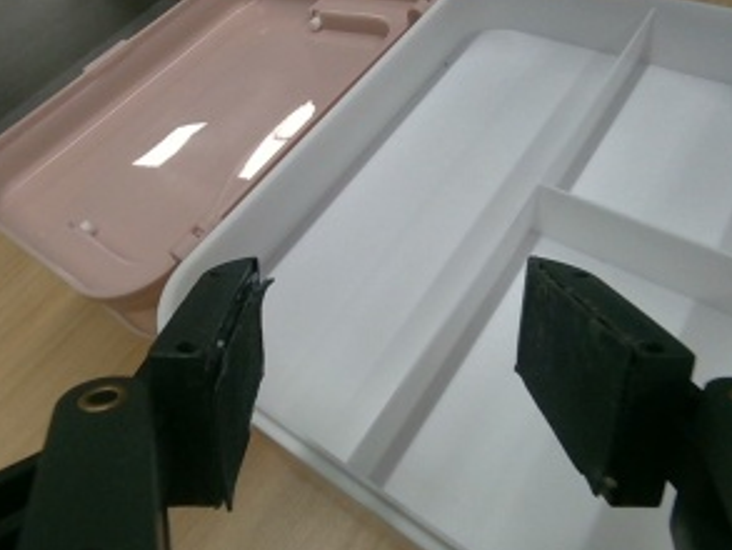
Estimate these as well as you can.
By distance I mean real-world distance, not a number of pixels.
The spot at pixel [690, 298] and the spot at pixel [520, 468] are 3.1 inches apart.
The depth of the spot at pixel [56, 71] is 58.2 inches.
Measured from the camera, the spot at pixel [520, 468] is 6.0 inches away.
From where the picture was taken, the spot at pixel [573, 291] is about 3.4 inches away.
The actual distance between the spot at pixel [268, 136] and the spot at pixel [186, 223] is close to 2.4 inches.
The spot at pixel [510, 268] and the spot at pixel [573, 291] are 4.0 inches apart.
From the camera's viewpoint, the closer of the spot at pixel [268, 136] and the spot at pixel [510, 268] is the spot at pixel [510, 268].
